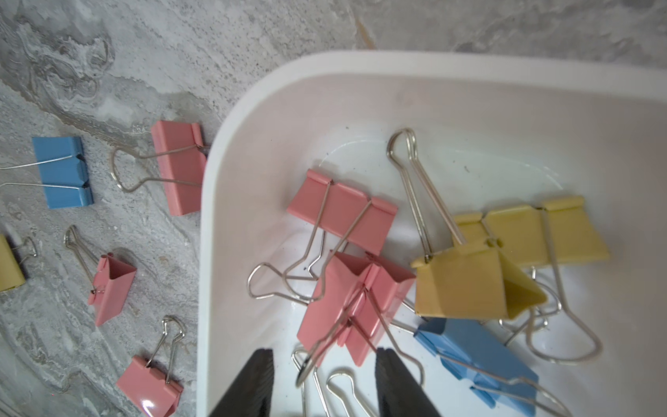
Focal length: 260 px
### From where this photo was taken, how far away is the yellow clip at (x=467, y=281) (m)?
0.104 metres

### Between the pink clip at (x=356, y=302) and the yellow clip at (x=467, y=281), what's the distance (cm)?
4.9 centimetres

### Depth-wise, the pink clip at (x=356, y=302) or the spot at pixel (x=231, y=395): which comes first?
The spot at pixel (x=231, y=395)

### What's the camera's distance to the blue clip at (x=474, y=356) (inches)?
4.9 inches

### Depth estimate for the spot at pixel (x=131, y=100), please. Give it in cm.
17.9 centimetres

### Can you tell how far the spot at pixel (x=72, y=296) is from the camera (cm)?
24.0 centimetres

